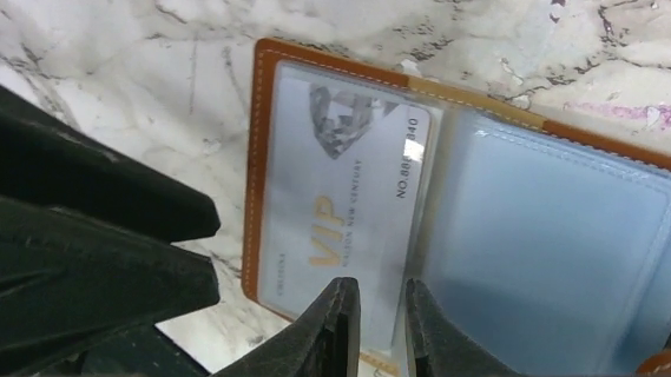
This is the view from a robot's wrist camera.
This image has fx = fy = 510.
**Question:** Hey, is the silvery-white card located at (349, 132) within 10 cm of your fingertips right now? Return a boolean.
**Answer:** True

